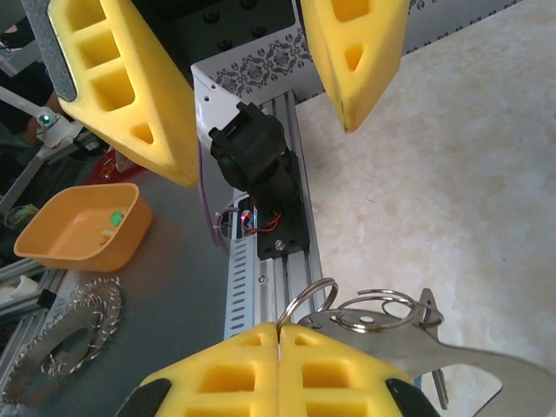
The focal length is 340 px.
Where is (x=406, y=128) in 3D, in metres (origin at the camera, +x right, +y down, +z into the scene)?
(0.183, -0.120, 0.487)

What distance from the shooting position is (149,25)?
0.370 ft

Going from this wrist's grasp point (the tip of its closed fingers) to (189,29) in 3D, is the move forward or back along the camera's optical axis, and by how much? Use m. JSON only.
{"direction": "forward", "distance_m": 0.044}

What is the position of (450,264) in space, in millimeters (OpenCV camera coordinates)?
(170, 52, 335)

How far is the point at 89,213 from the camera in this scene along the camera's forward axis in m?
0.717

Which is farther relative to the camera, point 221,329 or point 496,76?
point 496,76

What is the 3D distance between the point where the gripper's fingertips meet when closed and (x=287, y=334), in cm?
1.3

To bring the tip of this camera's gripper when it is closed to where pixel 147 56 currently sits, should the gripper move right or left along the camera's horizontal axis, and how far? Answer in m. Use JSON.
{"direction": "left", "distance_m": 0.039}

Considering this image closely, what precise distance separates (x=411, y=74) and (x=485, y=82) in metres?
0.124

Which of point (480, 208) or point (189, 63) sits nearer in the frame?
point (189, 63)

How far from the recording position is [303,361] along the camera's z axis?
0.229 feet

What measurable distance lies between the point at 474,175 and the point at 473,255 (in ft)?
0.347

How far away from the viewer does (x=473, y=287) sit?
31.1cm

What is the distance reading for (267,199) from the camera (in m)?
0.457

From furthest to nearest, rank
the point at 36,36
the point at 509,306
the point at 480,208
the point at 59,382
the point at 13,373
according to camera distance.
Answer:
the point at 13,373
the point at 59,382
the point at 480,208
the point at 509,306
the point at 36,36

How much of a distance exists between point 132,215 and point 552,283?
0.560 meters

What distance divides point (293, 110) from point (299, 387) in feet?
2.078

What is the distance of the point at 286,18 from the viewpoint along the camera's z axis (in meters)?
0.143

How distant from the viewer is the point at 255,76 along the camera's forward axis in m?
0.686

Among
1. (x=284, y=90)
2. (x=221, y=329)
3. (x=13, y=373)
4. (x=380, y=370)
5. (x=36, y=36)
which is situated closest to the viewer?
(x=380, y=370)

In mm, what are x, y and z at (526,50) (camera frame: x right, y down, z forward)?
(349, -227, 475)

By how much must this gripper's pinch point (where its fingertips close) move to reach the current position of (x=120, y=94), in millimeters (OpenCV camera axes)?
(-46, -69, 4)

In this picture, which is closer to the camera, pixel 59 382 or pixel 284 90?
pixel 59 382

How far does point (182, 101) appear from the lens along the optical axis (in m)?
0.121

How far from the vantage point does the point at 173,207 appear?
0.632m

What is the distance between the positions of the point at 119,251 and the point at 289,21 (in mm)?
512

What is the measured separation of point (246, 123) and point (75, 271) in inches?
18.71
